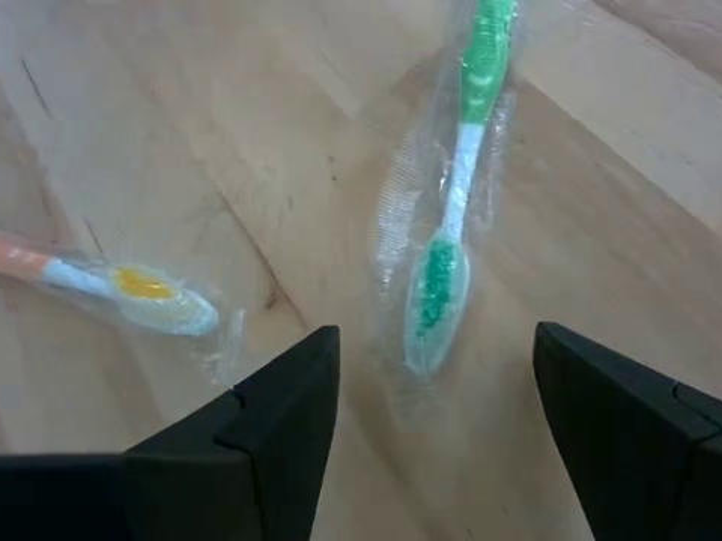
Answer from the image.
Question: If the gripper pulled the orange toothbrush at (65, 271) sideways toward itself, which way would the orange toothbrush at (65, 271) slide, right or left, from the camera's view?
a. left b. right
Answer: b

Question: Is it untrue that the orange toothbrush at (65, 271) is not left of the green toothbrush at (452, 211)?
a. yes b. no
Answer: a

